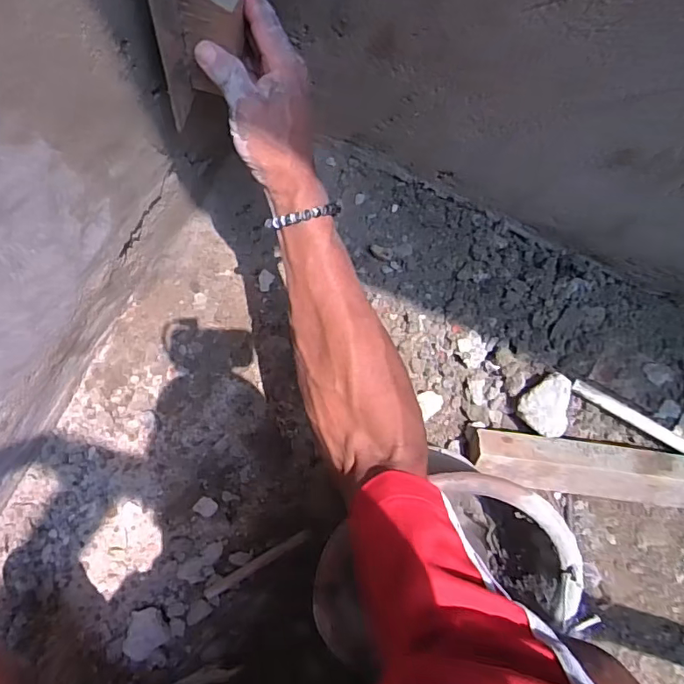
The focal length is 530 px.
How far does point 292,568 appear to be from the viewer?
65.5 cm

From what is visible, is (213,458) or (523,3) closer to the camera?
(523,3)

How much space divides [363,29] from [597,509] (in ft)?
2.042

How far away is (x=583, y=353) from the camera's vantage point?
0.692 metres

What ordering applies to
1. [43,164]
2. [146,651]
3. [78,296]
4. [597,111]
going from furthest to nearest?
[146,651] → [78,296] → [597,111] → [43,164]

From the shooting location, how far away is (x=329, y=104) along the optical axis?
547 millimetres

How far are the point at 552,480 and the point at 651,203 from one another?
327mm

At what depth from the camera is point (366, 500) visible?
356mm

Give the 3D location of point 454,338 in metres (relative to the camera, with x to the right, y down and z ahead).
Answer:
(0.139, -0.004, 0.665)

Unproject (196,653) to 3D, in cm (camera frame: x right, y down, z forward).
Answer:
(-17.3, 37.0, 62.5)

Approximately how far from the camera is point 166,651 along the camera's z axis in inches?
24.77

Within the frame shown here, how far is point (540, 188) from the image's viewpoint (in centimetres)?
57.3

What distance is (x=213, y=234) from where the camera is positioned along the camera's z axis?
2.162ft

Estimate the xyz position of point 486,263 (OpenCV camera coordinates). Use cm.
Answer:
(18.1, -10.0, 67.7)

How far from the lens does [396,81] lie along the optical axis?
47.8cm

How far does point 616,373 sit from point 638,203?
0.856ft

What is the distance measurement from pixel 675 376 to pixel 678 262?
0.176 meters

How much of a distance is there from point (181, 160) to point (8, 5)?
300mm

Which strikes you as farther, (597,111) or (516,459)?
(516,459)

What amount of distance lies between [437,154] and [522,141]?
11.3cm

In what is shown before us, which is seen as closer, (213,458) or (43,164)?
(43,164)

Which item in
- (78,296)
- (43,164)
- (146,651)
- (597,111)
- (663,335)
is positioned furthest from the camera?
(663,335)

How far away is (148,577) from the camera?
2.072 feet
